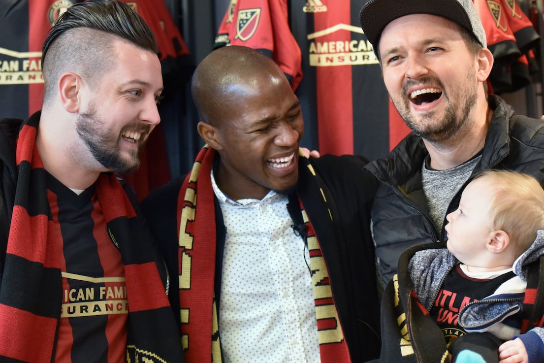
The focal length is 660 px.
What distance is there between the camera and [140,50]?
2.16m

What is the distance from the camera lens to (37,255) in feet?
6.16

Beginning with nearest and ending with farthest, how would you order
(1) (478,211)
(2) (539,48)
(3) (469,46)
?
(1) (478,211), (3) (469,46), (2) (539,48)

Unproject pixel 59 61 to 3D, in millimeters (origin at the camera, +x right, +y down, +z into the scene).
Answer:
(-700, -395, 2159)

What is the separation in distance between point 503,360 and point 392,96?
0.85 metres

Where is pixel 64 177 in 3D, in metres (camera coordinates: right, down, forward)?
(-0.68, -0.01, 2.14)

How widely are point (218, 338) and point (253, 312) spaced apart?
135mm

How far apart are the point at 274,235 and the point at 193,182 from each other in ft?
1.18

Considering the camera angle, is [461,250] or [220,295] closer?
[461,250]

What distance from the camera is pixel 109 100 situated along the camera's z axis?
208 centimetres

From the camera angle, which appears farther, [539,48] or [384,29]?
[539,48]

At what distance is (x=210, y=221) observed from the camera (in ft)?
7.20

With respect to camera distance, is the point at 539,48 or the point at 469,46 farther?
the point at 539,48

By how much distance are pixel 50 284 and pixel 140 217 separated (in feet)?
1.38

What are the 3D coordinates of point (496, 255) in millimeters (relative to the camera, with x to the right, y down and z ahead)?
(570, 188, 1684)

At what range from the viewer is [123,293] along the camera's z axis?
6.79ft

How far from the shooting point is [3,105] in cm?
289

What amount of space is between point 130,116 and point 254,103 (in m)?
0.42

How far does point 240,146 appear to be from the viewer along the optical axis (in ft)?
7.34

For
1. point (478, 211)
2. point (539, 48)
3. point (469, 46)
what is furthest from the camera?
point (539, 48)

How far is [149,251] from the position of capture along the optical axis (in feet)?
7.01

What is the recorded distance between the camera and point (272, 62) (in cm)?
235

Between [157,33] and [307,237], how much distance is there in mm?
1309
